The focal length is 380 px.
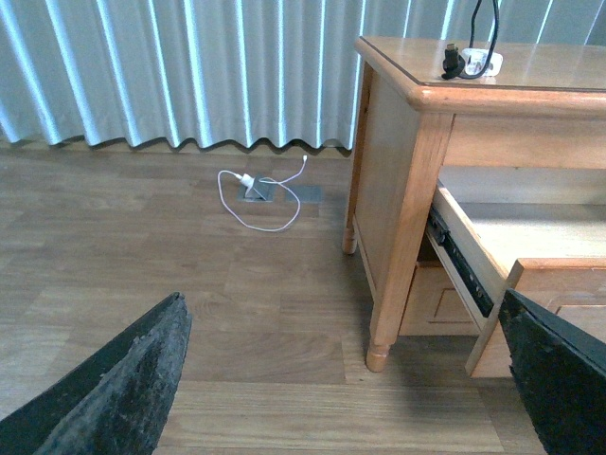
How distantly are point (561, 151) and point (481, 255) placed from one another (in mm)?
185

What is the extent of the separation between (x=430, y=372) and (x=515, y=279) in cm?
45.6

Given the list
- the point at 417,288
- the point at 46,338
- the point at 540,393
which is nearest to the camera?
the point at 540,393

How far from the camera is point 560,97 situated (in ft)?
1.284

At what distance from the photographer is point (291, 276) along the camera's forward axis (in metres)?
0.920

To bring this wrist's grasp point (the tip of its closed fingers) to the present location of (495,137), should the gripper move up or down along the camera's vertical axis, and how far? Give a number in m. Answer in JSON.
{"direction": "up", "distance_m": 0.129}

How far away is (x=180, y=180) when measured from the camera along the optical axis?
1314 millimetres

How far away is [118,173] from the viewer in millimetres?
1343

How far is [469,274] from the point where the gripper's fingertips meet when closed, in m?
0.334

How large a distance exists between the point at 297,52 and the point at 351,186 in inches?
28.39

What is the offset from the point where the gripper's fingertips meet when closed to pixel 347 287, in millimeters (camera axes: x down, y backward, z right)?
(108, -792, 96)

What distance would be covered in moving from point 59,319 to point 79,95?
94.3cm

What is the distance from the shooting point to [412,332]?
0.620m

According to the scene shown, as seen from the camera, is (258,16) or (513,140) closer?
(513,140)

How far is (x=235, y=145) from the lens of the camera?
1.602 m

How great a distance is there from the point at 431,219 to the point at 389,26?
106.0 cm

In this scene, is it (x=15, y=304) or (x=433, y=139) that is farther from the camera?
(x=15, y=304)

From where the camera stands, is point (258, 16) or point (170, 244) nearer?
point (170, 244)

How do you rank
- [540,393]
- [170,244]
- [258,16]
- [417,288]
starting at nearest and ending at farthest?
1. [540,393]
2. [417,288]
3. [170,244]
4. [258,16]

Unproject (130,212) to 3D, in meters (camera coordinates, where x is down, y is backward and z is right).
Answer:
(-0.060, -1.127, -0.516)

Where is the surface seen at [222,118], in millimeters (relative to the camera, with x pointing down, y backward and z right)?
(-448, -1471, -310)

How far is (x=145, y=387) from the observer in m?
0.080

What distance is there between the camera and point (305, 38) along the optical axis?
51.43 inches

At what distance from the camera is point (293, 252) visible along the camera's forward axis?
3.282 ft

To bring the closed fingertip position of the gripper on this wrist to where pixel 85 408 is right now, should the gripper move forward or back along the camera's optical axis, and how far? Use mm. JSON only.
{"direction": "back", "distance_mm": 38}

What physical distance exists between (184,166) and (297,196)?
472 mm

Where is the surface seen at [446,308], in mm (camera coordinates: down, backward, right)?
(117, -584, 223)
